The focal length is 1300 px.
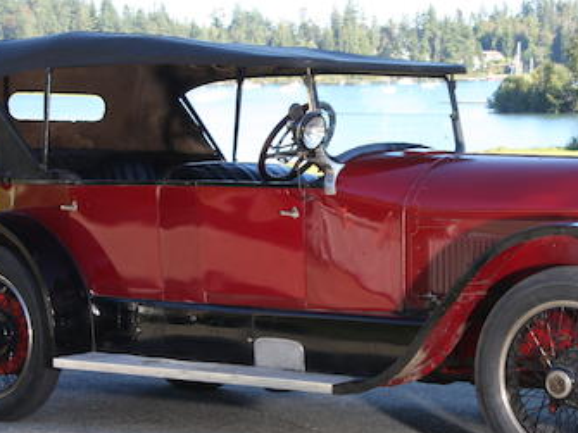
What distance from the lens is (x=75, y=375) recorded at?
26.8 feet

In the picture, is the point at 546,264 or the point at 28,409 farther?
the point at 28,409

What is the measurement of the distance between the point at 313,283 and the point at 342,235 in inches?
11.0

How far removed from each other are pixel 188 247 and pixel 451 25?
5206 mm

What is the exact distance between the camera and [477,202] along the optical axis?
5690 mm

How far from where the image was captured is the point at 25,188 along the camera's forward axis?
7.06 m

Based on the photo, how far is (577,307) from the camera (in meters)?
5.10

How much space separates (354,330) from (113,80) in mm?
2407

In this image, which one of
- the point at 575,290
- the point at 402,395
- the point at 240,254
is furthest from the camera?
the point at 402,395

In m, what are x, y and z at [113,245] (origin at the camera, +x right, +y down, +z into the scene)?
(-0.89, 0.15, 6.67)

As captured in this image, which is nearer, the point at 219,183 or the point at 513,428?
the point at 513,428

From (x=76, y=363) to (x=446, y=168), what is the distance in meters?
2.04

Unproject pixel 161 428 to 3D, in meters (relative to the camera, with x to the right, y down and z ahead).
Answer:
(-0.65, 1.08, 6.62)

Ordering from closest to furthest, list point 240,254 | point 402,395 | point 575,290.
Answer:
point 575,290
point 240,254
point 402,395

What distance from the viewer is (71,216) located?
684cm

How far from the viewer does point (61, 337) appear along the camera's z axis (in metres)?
6.60

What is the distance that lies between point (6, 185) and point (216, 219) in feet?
4.94

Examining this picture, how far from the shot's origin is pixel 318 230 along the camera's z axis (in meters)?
6.02

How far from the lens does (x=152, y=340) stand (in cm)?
656

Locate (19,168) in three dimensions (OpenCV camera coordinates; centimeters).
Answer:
(-145, -26, 710)

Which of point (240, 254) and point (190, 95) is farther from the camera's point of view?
point (190, 95)

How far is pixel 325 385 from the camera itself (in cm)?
565

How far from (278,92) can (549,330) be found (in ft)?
6.56
